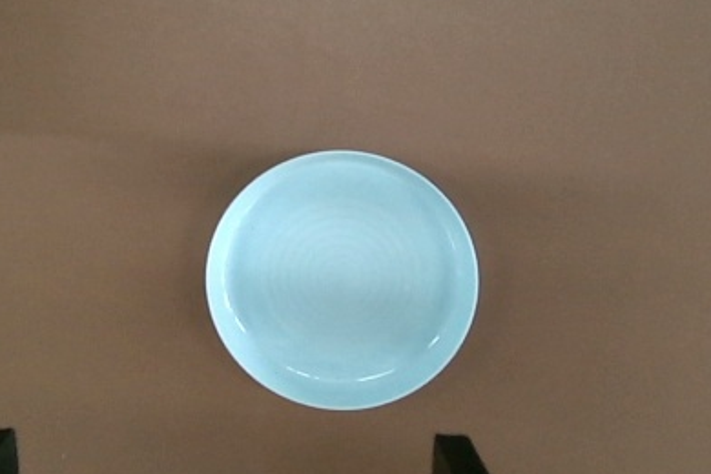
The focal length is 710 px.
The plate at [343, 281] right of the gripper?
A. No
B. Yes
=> B
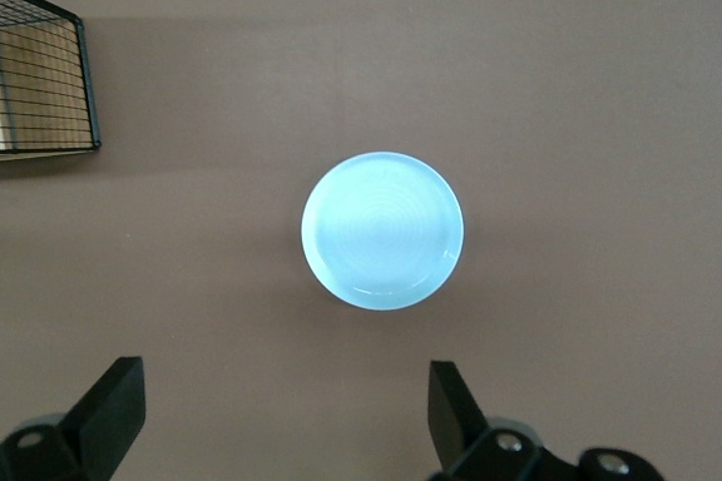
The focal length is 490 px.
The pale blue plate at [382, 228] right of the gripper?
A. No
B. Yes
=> B
